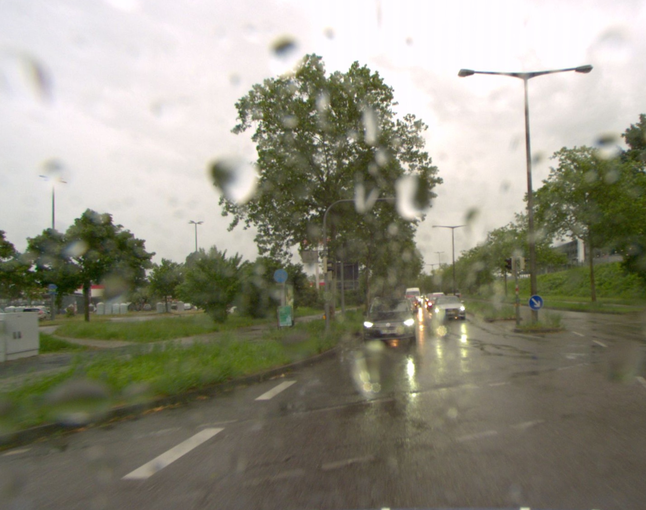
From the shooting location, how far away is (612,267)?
186 ft

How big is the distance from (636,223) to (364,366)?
24.9 metres

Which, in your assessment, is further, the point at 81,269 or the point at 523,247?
the point at 523,247

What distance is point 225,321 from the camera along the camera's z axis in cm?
2730

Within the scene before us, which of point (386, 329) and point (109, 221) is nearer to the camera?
point (386, 329)

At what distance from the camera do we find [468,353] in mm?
10813

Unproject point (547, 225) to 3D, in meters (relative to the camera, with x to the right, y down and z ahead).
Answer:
(17.72, -2.37, 30.35)

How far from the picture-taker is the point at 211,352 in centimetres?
1126

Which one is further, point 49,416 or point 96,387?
point 96,387

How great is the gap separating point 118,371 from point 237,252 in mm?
19764

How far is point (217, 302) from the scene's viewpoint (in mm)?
27075

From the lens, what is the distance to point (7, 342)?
12212mm

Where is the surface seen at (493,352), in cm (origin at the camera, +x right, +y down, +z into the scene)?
(498, 280, 1108)

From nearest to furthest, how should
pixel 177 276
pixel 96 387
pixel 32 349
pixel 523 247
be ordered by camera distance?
pixel 96 387
pixel 32 349
pixel 523 247
pixel 177 276

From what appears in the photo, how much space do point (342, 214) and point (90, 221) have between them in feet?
50.3

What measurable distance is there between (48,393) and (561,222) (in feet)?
104

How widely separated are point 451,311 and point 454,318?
1.56 ft

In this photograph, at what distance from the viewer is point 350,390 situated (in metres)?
7.48

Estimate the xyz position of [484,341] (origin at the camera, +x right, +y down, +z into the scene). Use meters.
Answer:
(5.71, 3.00, 13.50)

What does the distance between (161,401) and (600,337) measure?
1361 cm

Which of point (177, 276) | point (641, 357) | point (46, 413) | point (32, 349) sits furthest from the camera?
point (177, 276)

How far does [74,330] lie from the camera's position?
21010 millimetres

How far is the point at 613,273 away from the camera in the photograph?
55945 mm
